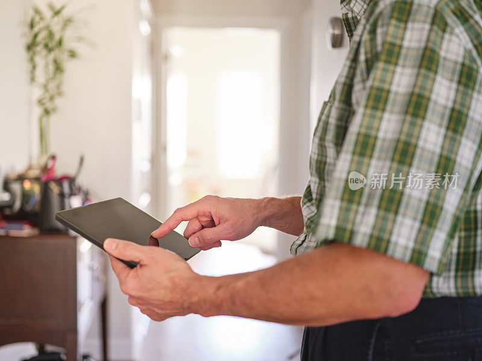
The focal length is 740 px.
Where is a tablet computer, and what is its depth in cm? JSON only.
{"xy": [122, 227], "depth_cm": 93.6}
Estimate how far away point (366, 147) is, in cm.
72.3
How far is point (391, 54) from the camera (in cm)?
72.6
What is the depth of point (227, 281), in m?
0.790
